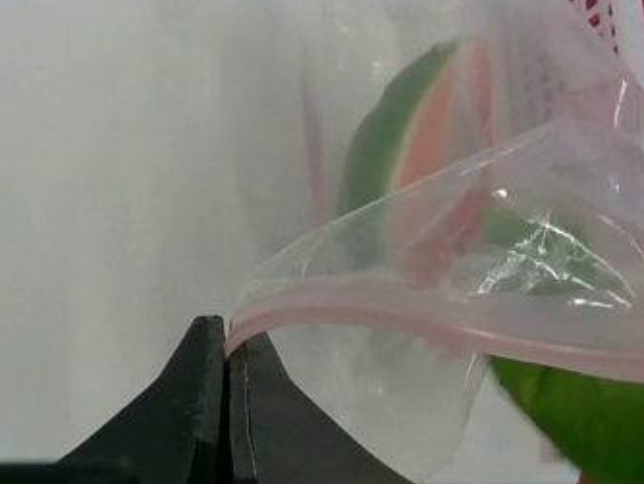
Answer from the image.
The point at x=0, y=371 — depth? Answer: 26.6 centimetres.
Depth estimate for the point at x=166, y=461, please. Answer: 7.8 centimetres.
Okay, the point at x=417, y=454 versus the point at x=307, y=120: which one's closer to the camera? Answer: The point at x=417, y=454.
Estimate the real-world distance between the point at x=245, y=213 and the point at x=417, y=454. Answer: 13.4 centimetres.
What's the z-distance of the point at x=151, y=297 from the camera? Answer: 30.4 centimetres.
